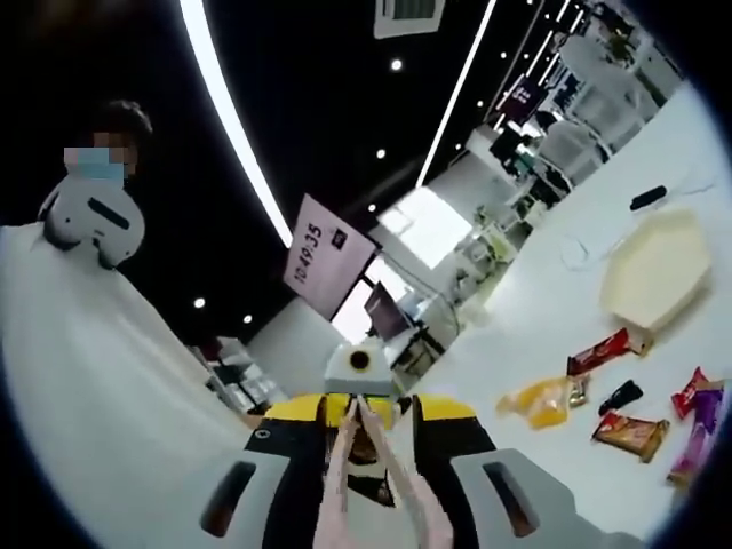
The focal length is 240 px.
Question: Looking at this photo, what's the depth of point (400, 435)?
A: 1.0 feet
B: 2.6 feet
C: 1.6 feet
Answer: C

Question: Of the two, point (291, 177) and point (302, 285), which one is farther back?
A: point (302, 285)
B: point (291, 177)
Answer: B

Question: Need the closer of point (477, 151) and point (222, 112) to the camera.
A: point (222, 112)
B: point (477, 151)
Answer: A

